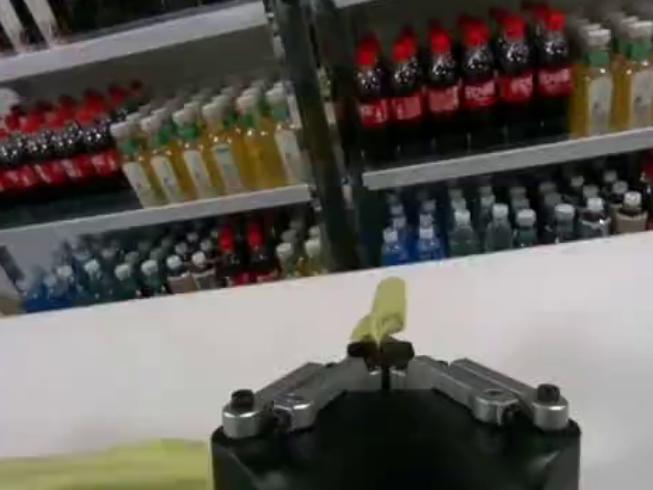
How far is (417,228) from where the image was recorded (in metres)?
1.09

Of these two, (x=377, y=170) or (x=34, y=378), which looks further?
(x=377, y=170)

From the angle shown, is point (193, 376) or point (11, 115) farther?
point (11, 115)

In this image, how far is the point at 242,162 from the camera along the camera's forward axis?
1.04 meters

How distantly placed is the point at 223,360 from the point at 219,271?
0.73 metres

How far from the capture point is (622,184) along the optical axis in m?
0.96

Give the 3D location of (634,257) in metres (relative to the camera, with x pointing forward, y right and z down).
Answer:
(0.425, 0.300, 0.012)

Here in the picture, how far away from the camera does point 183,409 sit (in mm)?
396

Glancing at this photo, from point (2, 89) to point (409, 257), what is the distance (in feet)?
4.19

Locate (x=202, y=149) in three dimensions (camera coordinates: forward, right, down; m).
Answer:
(1.043, -0.266, -0.207)

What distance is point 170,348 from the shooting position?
0.48m

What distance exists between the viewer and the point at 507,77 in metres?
0.87

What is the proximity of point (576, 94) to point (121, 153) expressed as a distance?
97.3cm

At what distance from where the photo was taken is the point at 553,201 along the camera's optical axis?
99.1 centimetres

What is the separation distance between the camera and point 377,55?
2.972 feet

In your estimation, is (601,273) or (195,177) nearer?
(601,273)

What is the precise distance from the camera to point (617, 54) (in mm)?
832

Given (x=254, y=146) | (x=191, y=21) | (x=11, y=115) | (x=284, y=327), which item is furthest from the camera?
(x=11, y=115)

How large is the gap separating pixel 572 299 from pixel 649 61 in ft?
2.23

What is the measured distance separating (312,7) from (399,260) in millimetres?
532

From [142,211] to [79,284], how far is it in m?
0.32

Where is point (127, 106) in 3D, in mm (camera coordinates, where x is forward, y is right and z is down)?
(1167, -477, -334)

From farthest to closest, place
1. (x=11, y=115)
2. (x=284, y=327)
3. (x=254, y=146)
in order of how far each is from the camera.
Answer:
(x=11, y=115) → (x=254, y=146) → (x=284, y=327)
